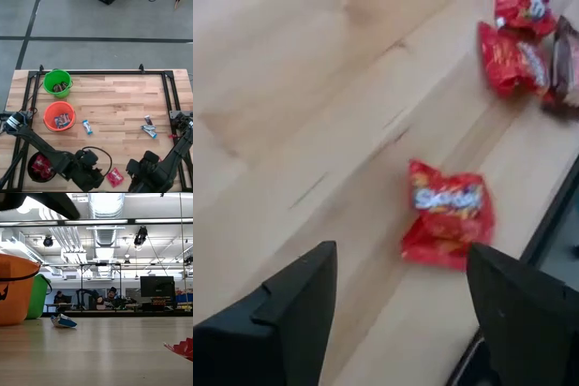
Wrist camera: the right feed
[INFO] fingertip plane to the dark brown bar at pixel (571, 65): 23.3 centimeters
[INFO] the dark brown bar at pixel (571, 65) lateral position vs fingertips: Right by 16.7 centimeters
